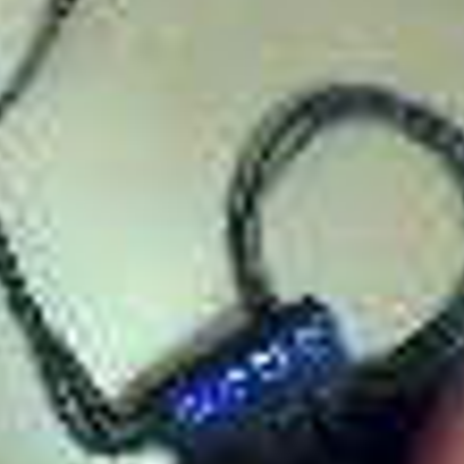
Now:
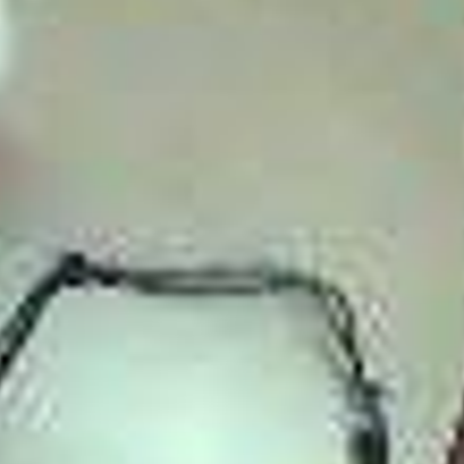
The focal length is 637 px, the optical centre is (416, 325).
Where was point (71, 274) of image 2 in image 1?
out of view
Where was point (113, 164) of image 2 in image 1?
out of view
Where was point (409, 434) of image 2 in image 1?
out of view
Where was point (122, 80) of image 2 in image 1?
out of view
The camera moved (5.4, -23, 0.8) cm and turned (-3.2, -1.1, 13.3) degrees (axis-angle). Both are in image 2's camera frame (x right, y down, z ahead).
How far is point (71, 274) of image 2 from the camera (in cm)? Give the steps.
Same point in image 1: out of view, so can't triangulate
Depth by eye ≈ 25.0 cm
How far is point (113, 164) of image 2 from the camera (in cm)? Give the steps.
Same point in image 1: out of view, so can't triangulate
Depth by eye ≈ 27.0 cm
